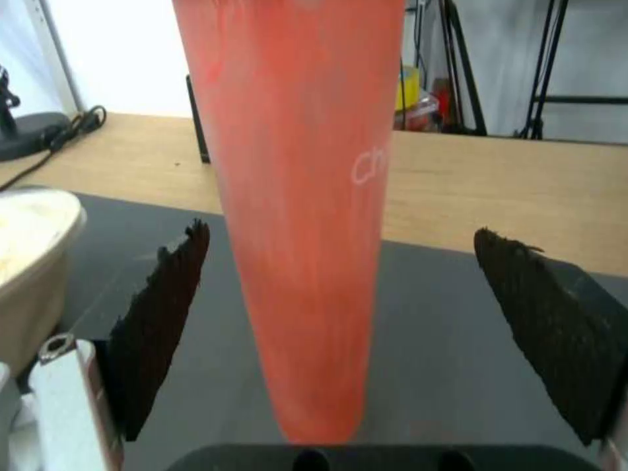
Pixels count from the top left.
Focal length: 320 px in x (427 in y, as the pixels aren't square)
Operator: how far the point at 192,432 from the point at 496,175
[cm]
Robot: Approx. 36.9 centimeters
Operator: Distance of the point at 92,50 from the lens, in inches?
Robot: Approx. 27.0 inches
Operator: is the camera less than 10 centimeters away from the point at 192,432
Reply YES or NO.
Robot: NO
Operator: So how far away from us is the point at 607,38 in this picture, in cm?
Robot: Approx. 187.1 centimeters
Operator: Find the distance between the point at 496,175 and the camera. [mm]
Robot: Approx. 375 millimeters
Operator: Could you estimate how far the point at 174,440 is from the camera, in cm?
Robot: Approx. 18.5 centimeters
